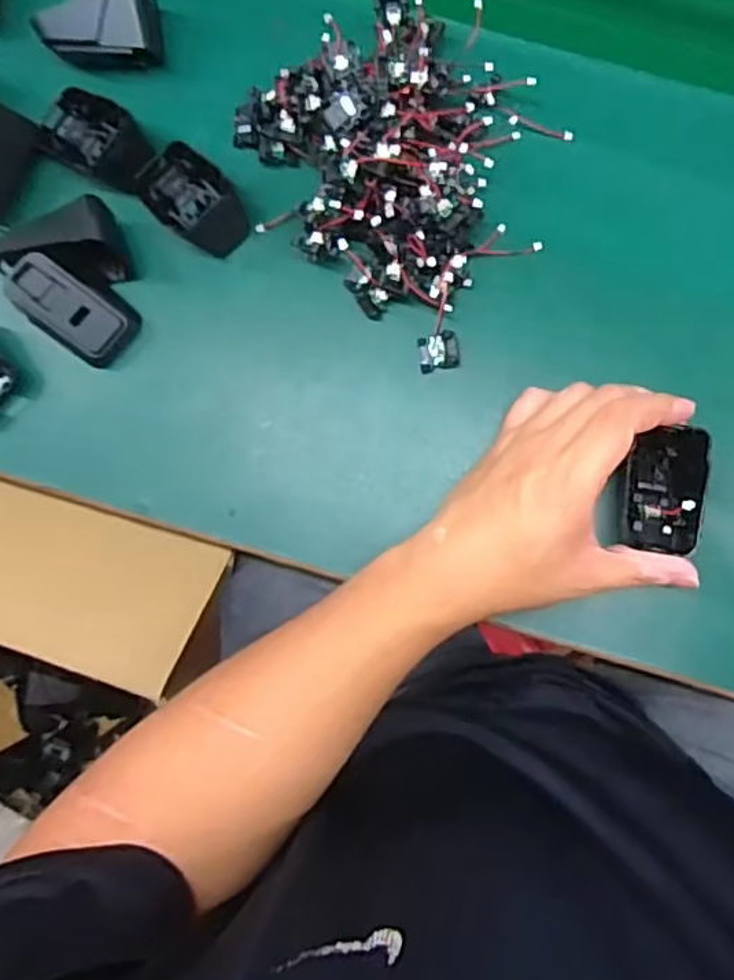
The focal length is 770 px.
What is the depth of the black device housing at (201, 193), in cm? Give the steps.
Endpoints: (151, 164), (248, 238)
Actual span ≈ 7.3 cm
Span in the image = sqrt((248 - 151)^2 + (238 - 164)^2) = 122 px
Depth = focal length * actual span / span in the image = 770 * 7.3 / 122 = 46.1 cm
